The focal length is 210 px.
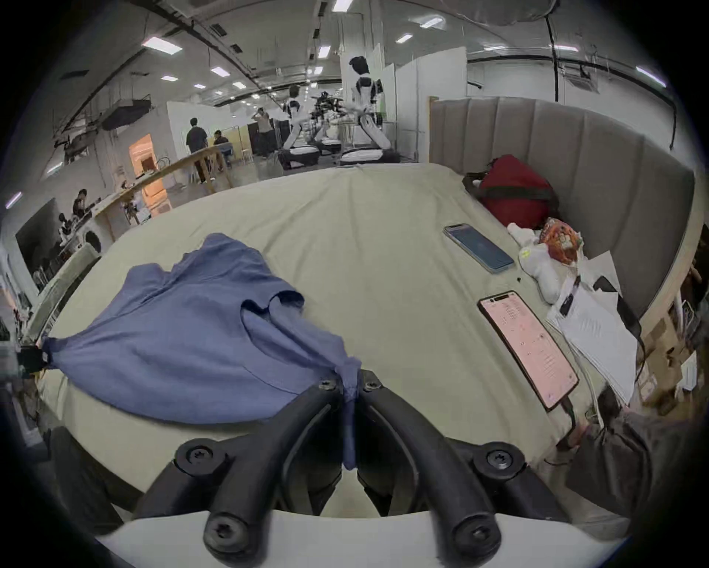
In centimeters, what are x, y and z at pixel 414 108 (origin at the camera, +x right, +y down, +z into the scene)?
(90.1, -263.8, 235.2)

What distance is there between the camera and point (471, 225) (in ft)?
1.302

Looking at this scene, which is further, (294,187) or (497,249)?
(294,187)

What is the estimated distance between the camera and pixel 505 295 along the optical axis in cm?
24.7

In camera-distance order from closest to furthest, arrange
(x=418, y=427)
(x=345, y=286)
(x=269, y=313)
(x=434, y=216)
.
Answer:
(x=418, y=427)
(x=269, y=313)
(x=345, y=286)
(x=434, y=216)

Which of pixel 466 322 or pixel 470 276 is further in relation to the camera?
pixel 470 276

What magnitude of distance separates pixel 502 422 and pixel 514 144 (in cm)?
68.3

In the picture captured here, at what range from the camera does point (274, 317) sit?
204 mm

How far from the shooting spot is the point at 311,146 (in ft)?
10.297

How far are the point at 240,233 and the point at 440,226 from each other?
444 mm

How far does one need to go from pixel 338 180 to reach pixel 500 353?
0.736 meters

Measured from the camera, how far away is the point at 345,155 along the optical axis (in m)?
2.148

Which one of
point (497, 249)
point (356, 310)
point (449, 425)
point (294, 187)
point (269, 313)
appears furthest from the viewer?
point (294, 187)

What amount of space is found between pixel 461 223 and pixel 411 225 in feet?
0.374

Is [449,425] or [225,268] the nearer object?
[449,425]

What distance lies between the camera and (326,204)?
20.44 inches

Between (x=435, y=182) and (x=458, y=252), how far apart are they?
43.7 cm

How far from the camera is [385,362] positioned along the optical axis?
0.197 metres

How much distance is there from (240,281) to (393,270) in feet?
0.730

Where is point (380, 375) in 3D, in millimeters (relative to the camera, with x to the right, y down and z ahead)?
(24, 87, 186)

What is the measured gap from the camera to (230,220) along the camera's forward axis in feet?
1.689

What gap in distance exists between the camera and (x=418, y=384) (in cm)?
17.6

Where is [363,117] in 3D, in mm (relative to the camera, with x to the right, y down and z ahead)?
(100, -1871, 1872)
